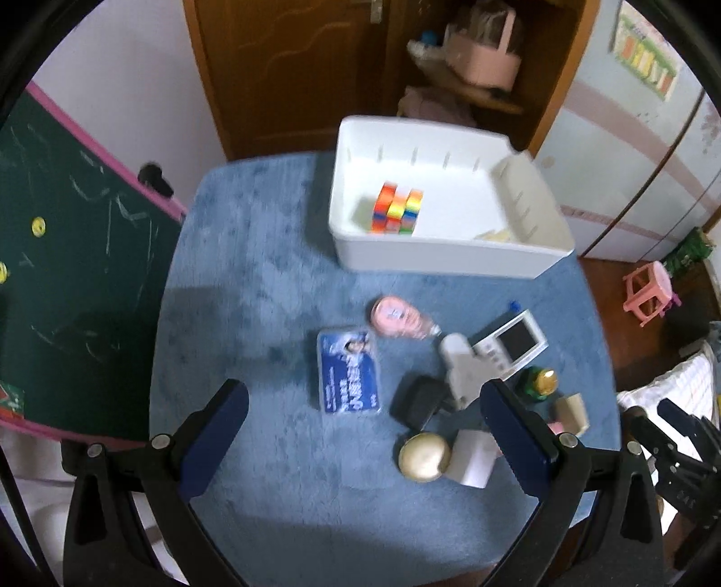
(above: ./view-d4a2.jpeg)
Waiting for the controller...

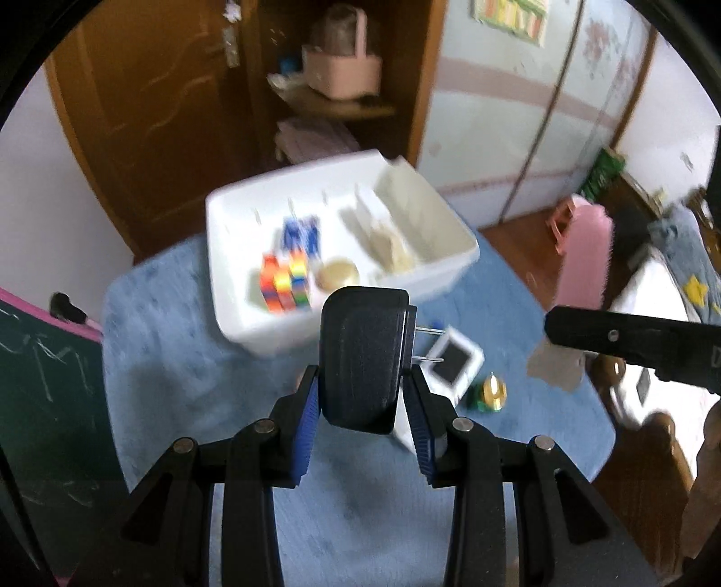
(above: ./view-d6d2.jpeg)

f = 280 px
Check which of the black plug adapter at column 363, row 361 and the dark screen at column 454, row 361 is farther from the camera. Farther: the dark screen
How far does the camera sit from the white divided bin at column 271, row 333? About 26.2 centimeters from the camera.
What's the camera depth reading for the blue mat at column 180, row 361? About 29.6 centimeters.
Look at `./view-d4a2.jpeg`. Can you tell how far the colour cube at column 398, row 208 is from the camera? Roughly 31.3 centimeters.
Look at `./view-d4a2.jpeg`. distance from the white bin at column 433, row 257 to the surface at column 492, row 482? The distance is about 26.3 centimeters.
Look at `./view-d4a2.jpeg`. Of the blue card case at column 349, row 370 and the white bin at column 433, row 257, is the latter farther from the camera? Yes
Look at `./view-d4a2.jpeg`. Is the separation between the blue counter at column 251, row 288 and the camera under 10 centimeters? No
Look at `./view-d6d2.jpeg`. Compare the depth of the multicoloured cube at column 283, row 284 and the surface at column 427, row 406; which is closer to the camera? The surface at column 427, row 406 is closer to the camera.
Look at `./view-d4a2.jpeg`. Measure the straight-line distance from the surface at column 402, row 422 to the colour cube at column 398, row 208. 23.7 centimeters or so.
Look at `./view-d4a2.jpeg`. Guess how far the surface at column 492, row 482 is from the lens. 23.4 centimeters.
